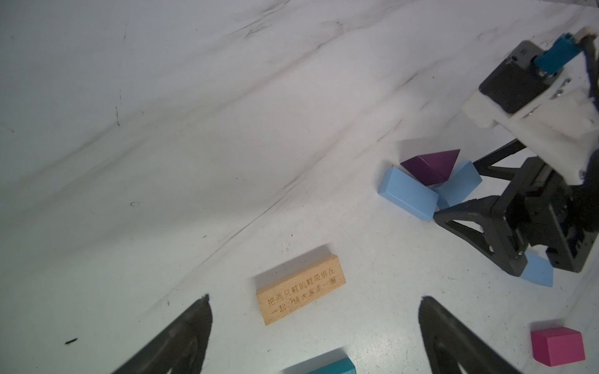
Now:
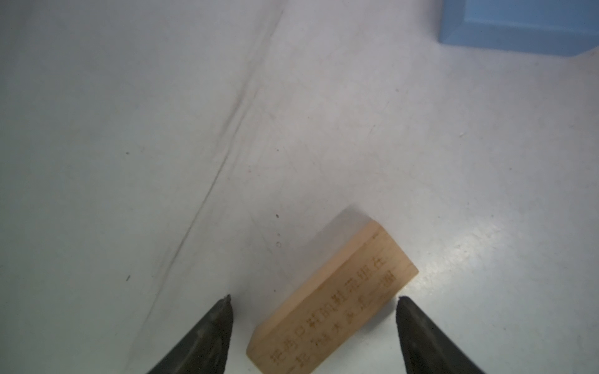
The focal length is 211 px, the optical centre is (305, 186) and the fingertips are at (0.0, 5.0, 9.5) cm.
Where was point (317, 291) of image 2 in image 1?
[301, 275]
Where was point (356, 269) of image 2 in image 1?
[321, 270]
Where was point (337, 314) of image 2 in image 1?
[306, 289]
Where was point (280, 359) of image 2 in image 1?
[272, 303]
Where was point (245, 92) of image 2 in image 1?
[299, 177]
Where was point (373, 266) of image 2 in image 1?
[328, 272]
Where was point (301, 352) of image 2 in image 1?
[283, 303]
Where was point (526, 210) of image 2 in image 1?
[395, 276]
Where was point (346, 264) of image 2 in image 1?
[317, 266]
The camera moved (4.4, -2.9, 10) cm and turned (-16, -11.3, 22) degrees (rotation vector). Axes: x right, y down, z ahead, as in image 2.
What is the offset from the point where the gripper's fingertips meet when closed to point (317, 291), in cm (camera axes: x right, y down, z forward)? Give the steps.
Same point in image 1: (301, 275)
Lens distortion: small
Without the rotation = (301, 275) rotated by (16, 11.3, -22) degrees = (363, 202)
Disparity in y = 202 − 291 = -89 px
Pixels from centre = 202 − 186 = 16 px
Depth = (focal length × move down − pixels from centre × move ahead) ÷ disparity = (211 × (-2.9) − 16 × 10) ÷ (-89) = (-611.9 − 160) ÷ (-89) = -771.9 ÷ (-89) = 8.7 cm
Right of the camera ≈ 0.5 cm
Down from the camera ≈ 4.1 cm
From the fingertips = (right, down, depth) − fingertips = (0.5, 4.1, 8.7) − (0.0, 5.0, 9.5) = (0.5, -0.9, -0.8) cm
Would the fingertips close on that exact spot? maybe
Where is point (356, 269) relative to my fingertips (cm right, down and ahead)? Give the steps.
Same point in image 1: (321, 270)
Lens distortion: small
Without the rotation = (321, 270) rotated by (16, 11.3, -22) degrees = (380, 191)
Disparity in y = 191 − 269 = -78 px
Pixels from centre = 191 − 186 = 5 px
Depth = (focal length × move down − pixels from centre × move ahead) ÷ disparity = (211 × (-2.9) − 5 × 10) ÷ (-78) = (-611.9 − 50) ÷ (-78) = -661.9 ÷ (-78) = 8.5 cm
Right of the camera ≈ 2.0 cm
Down from the camera ≈ 3.1 cm
From the fingertips = (right, down, depth) − fingertips = (2.0, 3.1, 8.5) − (0.0, 5.0, 9.5) = (2.0, -1.9, -1.0) cm
Would the fingertips close on that exact spot? no
